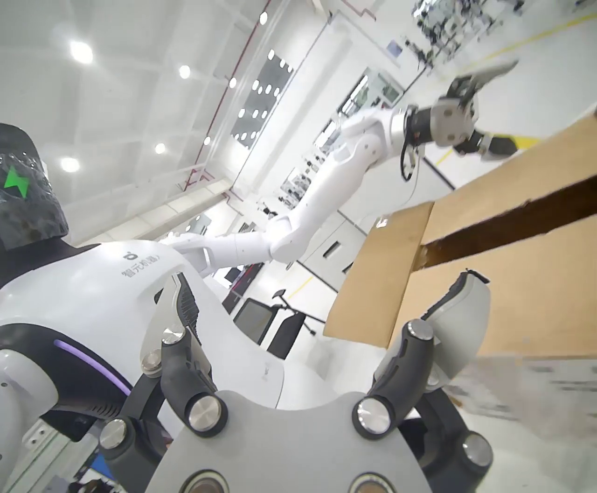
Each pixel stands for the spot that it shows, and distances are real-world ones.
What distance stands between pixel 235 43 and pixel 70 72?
278.5 centimetres

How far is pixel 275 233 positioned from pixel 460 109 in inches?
17.63

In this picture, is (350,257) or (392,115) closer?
(392,115)

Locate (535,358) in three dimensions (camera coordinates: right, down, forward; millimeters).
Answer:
(173, 73, 153)

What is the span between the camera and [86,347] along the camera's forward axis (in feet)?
0.88

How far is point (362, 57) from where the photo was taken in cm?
380.6

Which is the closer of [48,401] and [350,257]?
[48,401]

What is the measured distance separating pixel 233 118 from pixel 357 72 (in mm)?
2733

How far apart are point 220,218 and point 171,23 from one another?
3566mm

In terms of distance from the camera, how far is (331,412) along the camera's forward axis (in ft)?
0.20

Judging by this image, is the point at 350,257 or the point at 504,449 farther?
the point at 350,257

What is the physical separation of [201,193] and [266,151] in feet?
5.80

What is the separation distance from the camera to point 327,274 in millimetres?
1086

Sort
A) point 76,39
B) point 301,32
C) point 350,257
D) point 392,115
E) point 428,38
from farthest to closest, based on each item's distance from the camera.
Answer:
point 301,32
point 428,38
point 76,39
point 350,257
point 392,115

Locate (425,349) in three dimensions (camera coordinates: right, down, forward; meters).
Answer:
(0.042, 0.031, 0.073)

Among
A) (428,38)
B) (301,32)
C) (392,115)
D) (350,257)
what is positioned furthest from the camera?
(301,32)

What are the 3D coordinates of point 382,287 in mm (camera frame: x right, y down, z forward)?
(131, 52, 342)

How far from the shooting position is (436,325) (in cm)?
8.1

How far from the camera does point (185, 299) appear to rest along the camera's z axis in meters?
0.11

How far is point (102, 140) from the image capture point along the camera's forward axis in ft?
10.83

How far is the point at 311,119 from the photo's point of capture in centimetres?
452.3

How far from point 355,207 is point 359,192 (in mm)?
63

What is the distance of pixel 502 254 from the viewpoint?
0.734ft
